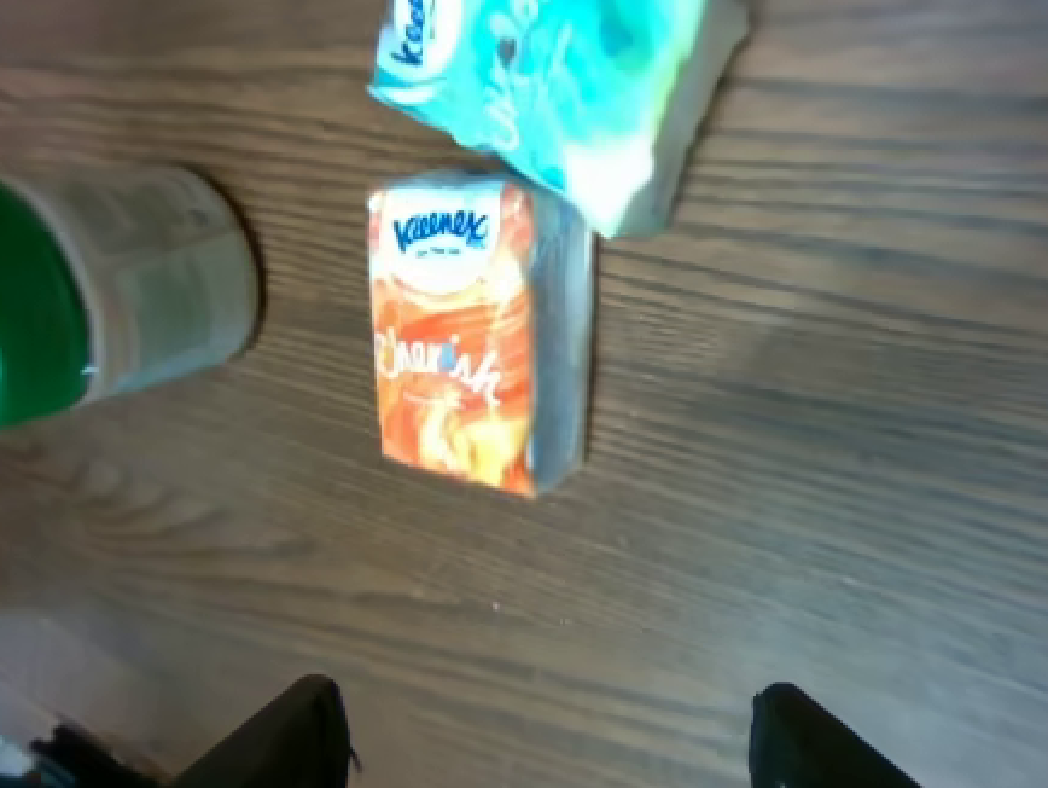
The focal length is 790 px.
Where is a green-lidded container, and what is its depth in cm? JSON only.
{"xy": [56, 288], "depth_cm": 19.8}
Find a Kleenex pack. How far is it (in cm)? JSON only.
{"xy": [566, 85], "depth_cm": 15.0}
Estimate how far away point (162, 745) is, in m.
0.41
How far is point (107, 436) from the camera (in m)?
0.34
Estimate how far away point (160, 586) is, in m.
0.36
